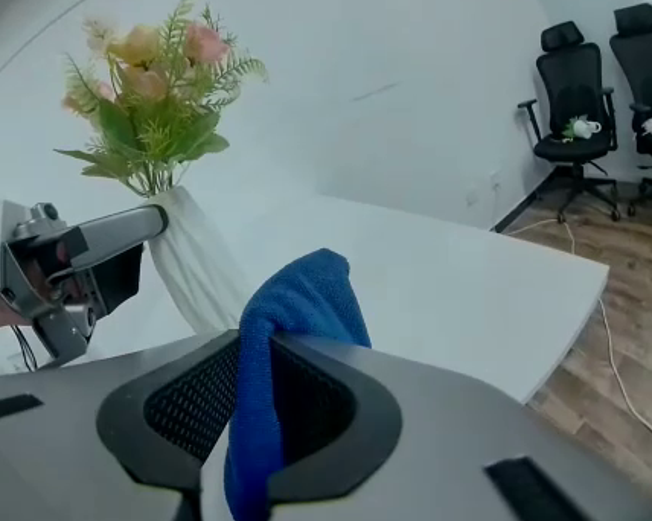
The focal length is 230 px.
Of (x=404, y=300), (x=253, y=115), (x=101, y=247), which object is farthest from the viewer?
(x=253, y=115)

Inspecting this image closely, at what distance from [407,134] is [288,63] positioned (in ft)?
2.159

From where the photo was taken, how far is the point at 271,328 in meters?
0.103

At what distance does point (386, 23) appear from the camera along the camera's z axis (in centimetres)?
80.8

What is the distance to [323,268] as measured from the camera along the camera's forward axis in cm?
12.0

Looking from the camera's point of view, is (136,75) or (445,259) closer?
(136,75)

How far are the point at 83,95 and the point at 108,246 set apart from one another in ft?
0.392

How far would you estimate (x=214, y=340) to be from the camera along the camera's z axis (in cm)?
9.1

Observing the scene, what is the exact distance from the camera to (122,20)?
381mm

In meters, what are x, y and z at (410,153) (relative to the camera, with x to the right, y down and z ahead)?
(0.442, -0.512, 1.082)

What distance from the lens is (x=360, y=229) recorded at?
0.522 metres

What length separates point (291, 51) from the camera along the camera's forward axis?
2.368 feet

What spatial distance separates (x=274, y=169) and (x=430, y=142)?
83.1 cm

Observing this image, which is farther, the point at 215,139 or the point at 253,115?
the point at 253,115

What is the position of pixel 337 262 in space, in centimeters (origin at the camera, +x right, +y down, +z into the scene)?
(0.6, 0.1, 12.4)

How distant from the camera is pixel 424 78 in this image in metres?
0.976

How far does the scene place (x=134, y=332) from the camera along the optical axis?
0.866m

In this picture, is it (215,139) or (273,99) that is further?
(273,99)

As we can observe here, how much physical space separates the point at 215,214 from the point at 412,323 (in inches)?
33.07

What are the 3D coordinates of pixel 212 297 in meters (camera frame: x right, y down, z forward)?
(-0.093, 0.034, 0.179)

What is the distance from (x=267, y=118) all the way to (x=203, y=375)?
96.3 centimetres

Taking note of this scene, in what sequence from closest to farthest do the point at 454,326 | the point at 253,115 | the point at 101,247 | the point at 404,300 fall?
the point at 101,247, the point at 454,326, the point at 404,300, the point at 253,115

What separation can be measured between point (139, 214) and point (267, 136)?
841 millimetres
